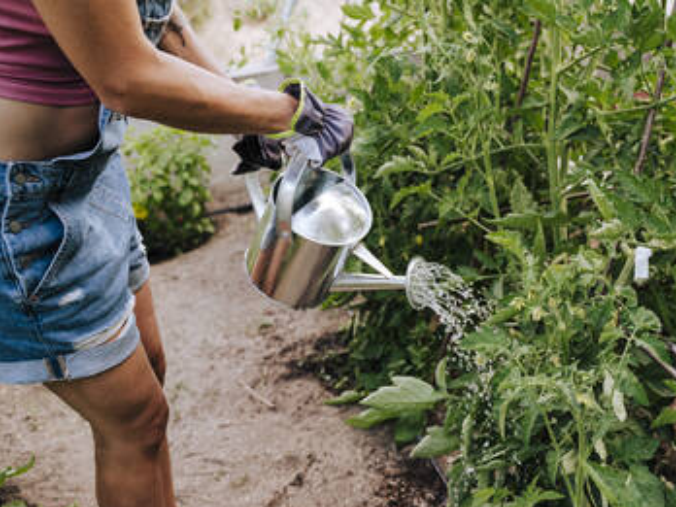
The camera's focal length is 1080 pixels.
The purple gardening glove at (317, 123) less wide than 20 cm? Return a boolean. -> true
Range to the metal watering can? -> 186 cm.
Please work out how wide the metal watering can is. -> It's about 22 cm across.
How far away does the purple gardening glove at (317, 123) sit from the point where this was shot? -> It's roughly 178 cm from the lens.
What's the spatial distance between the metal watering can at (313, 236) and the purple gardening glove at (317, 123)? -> About 20 cm.
